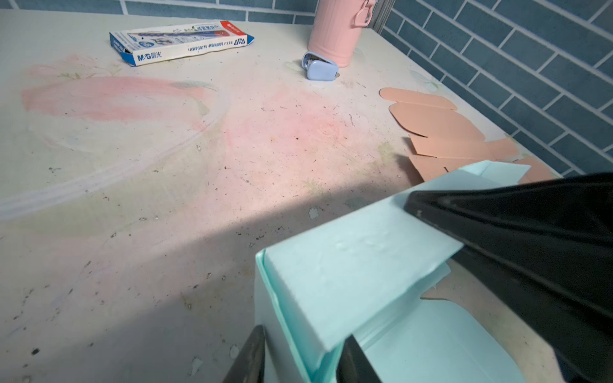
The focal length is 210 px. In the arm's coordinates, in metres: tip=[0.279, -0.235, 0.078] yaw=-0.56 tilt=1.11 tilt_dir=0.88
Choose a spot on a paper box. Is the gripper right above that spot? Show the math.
Paper box: at (348, 265)
Spot straight below the gripper: (296, 333)
Error right in the image: about 0.010 m
Error up in the image: about 0.017 m
Image right, in the arm's axes = (cos(yaw), sin(yaw)) = (cos(-0.56), sin(-0.56)) = (0.847, -0.531)
Image up, in the arm's axes = (-sin(yaw), cos(yaw)) = (0.531, 0.847)
Move = error right * image right + error up * image up = 0.010 * (0.847, -0.531) + 0.017 * (0.531, 0.847) = (0.017, 0.009) m
New position = tip + move = (0.279, -0.235) + (0.017, 0.009) = (0.296, -0.226) m
Distance to move = sqrt(0.017^2 + 0.009^2) = 0.019 m
Lined up (within 0.02 m)? 0.019 < 0.02, so yes
